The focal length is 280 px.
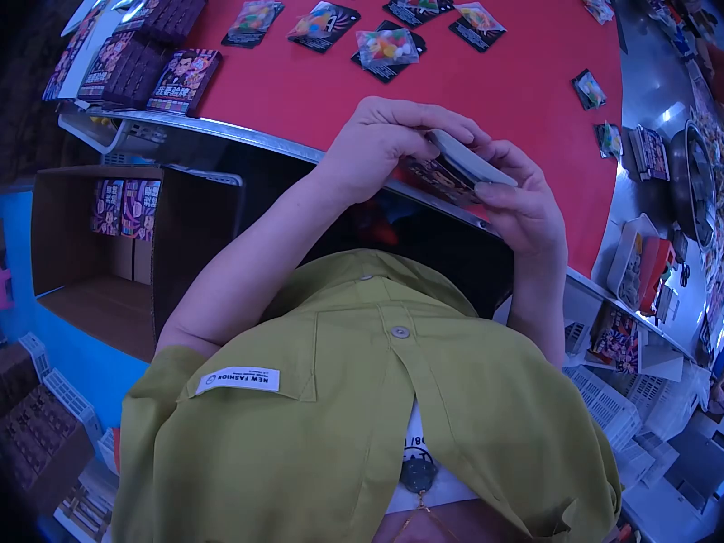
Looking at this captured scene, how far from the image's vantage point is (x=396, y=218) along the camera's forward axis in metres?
0.857

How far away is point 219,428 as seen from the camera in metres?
0.124

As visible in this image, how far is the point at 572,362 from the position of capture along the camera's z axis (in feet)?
2.250

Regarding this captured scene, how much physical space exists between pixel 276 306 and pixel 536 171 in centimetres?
29.1

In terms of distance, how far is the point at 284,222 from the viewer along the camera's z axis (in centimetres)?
21.5

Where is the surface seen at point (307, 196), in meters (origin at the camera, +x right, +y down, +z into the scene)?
(-0.043, -0.058, 0.209)

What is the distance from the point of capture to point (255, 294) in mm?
230

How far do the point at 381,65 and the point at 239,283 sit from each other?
0.288m

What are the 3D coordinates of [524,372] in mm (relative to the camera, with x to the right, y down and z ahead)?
(122, 77, 175)

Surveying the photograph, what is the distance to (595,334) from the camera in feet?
2.474

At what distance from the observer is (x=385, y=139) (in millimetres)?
176

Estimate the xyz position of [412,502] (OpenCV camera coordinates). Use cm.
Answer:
(2.6, 12.9, 11.4)

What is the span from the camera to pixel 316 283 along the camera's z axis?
0.967 ft

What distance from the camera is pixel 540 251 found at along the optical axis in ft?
0.742

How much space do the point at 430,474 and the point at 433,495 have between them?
14 millimetres
